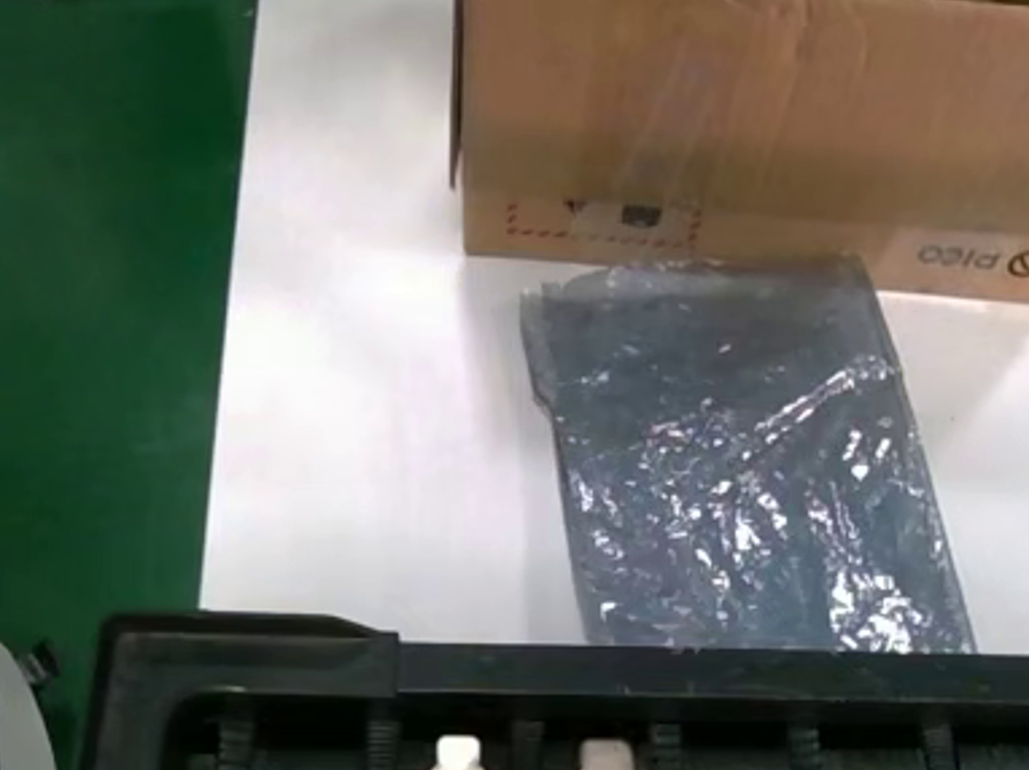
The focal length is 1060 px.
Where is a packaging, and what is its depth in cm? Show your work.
Position in the image: (739, 450)
Edges: (567, 507), (914, 433)
Size in the image = sqrt((914 - 567)^2 + (507 - 433)^2) = 355 px
Physical size ≈ 16.3 cm
Distance = focal length * physical size / size in the image = 1060 * 16.3 / 355 = 48.7 cm
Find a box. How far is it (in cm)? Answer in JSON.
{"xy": [925, 65], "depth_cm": 41.3}
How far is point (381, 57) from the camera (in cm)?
59.6
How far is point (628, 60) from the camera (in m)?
0.418
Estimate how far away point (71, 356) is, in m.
1.283
